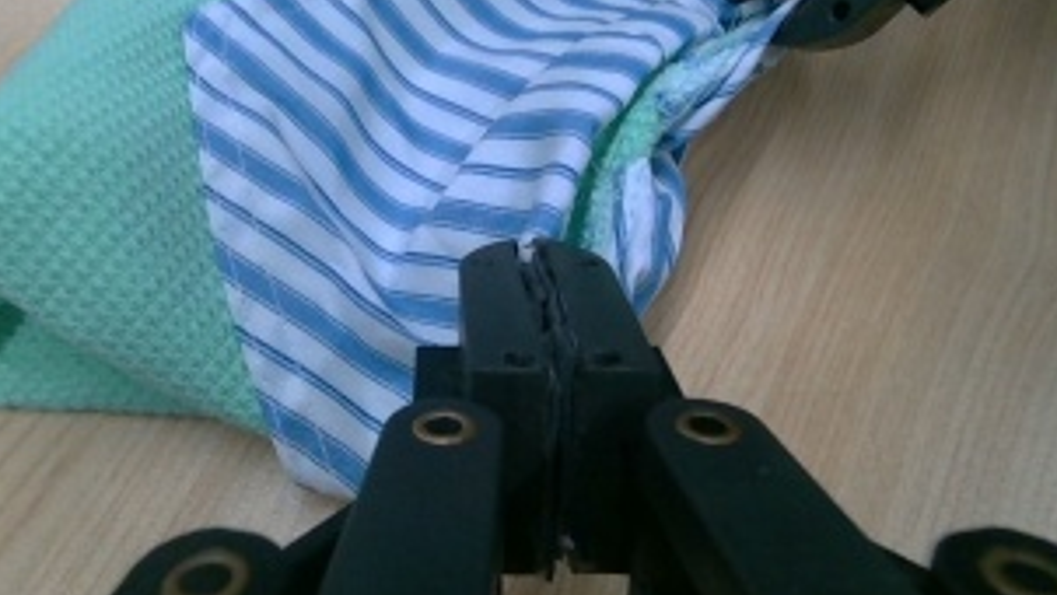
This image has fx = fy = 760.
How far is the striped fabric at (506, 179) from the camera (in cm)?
12.2
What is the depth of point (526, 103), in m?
0.132
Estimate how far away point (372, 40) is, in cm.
13.9
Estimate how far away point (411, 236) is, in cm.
12.0
